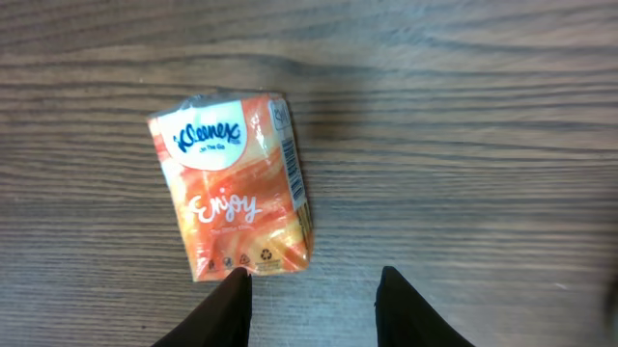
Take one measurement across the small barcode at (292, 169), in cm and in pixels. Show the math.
Real size ≈ 2.5 cm
Edge pixels: (287, 140), (298, 198)
Size in the image = √((298 - 287)² + (198 - 140)²) = 59 px
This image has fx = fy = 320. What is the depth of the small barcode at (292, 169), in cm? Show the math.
Distance from the camera = focal length × real size / size in the image = 320 × 2.5 / 59 = 13.6 cm
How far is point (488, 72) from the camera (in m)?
0.132
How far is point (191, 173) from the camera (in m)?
0.126
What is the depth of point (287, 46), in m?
0.136
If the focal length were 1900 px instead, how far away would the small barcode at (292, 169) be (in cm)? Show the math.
Distance from the camera = focal length × real size / size in the image = 1900 × 2.5 / 59 = 80.5 cm
